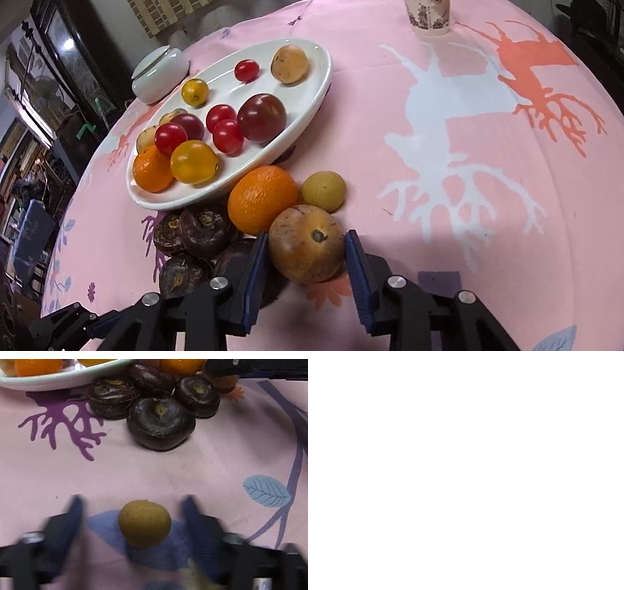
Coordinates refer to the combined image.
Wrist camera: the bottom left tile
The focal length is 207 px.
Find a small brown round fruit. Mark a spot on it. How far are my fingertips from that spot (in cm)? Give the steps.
Where the fingertips would meet: at (132, 498), depth ≈ 13.1 cm
Small brown round fruit: at (144, 523), depth ≈ 9.3 cm
Ahead = object depth − fingertip depth = 9.3 − 13.1 = -3.8 cm
Right of the fingertips ≈ 0.6 cm
Down from the fingertips ≈ 0.2 cm
Total distance = √(ahead² + right² + down²) = √((-3.8)² + 0.6² + 0.2²) = 3.9 cm
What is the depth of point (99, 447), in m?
0.153
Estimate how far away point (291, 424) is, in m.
0.170
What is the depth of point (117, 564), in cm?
10.4
